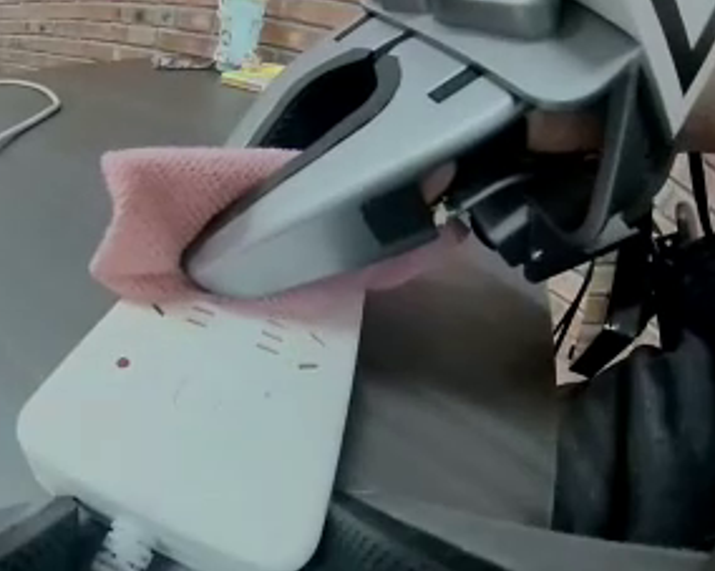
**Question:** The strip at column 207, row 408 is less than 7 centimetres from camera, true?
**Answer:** No.

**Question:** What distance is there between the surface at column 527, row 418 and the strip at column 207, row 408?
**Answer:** ~16 centimetres.

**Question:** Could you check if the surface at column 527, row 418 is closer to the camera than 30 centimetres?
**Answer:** Yes.

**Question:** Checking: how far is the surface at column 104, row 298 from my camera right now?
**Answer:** ~14 centimetres.

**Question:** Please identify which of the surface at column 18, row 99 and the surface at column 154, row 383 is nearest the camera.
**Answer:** The surface at column 154, row 383.

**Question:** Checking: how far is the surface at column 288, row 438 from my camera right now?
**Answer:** ~10 centimetres.

